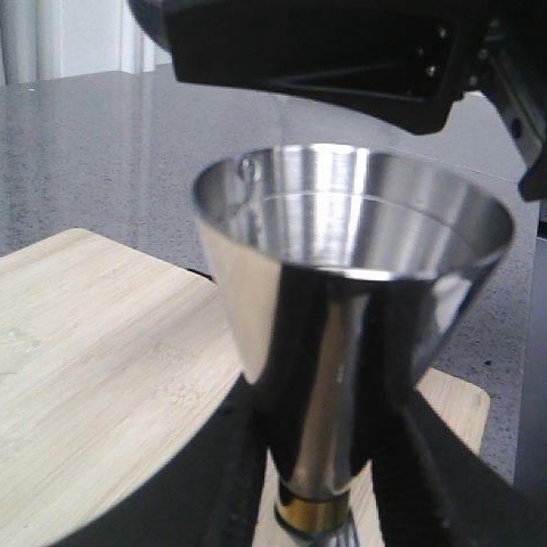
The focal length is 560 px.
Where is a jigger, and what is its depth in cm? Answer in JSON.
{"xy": [350, 255], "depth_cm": 10.2}
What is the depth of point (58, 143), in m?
0.545
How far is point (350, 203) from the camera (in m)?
0.100
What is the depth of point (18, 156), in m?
0.498
